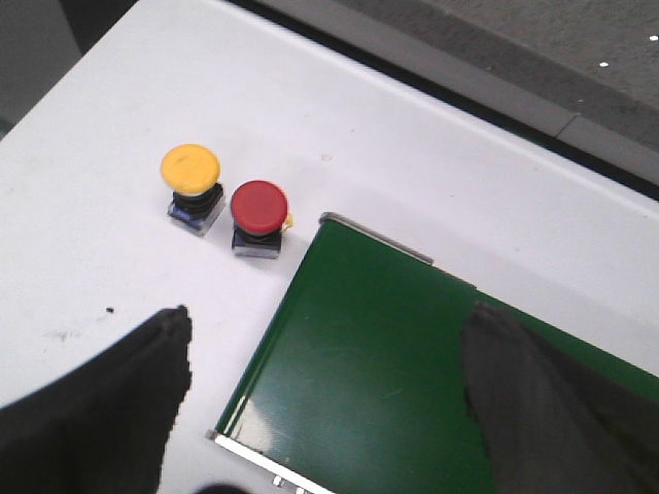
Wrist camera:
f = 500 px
The spot at pixel [450, 475] is more remote from the camera than the spot at pixel [142, 366] by 7.6 inches.
The 3D distance between the spot at pixel [432, 103] and the spot at pixel [427, 274] comes to 8.4 inches.
Ranking the spot at pixel [226, 292] and the spot at pixel [488, 359] by depth, the farther comes out as the spot at pixel [226, 292].
The camera sees the spot at pixel [154, 24] at a depth of 18.7 inches.
